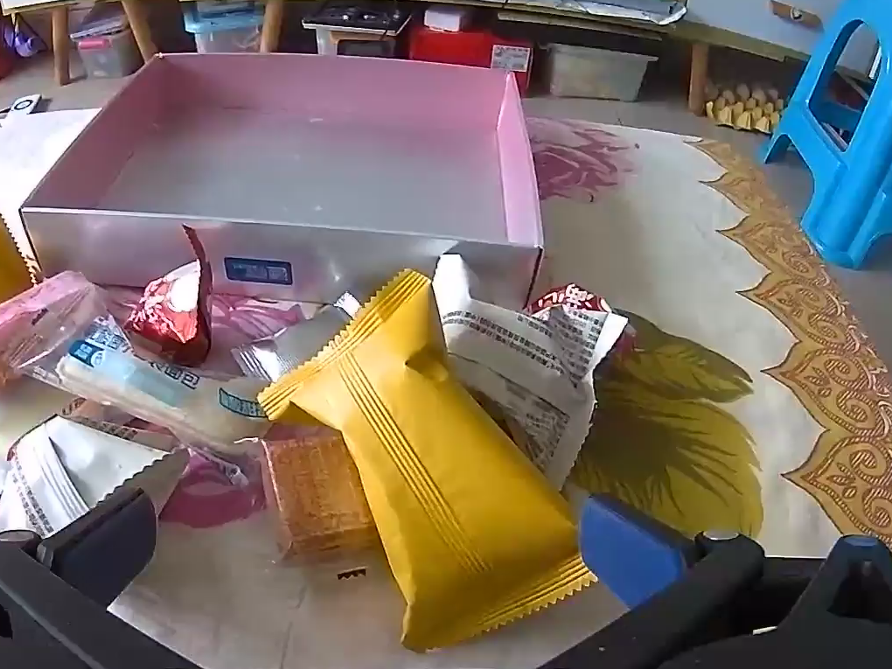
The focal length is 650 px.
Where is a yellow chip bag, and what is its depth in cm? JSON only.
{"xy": [476, 530], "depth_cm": 17.8}
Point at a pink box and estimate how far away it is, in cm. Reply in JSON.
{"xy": [316, 178], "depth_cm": 37.8}
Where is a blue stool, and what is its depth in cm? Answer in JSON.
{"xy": [864, 182], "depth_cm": 78.6}
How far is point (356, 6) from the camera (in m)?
1.077
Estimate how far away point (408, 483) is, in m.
0.183
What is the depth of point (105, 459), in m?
0.182
